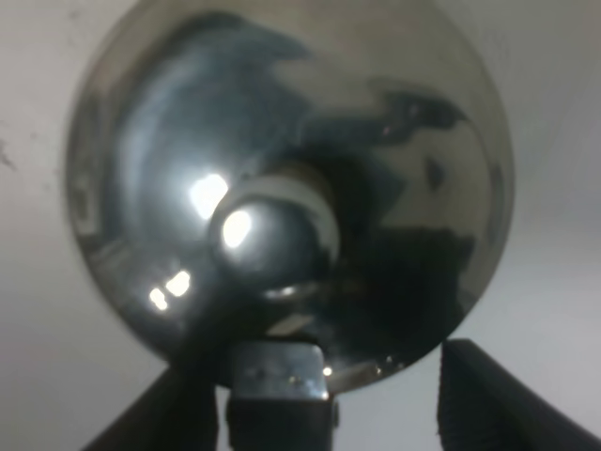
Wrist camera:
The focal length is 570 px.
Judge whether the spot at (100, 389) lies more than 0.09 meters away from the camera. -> yes
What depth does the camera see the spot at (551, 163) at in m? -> The camera is 0.179 meters from the spot at (551, 163).
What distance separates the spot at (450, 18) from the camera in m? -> Somewhere near 0.166 meters.
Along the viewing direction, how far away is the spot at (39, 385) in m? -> About 0.217 meters from the camera.
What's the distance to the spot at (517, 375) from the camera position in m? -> About 0.201 meters.
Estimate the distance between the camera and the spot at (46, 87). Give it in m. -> 0.184 meters.
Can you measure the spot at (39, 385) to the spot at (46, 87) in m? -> About 0.111 meters.
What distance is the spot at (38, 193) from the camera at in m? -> That's 0.194 meters.
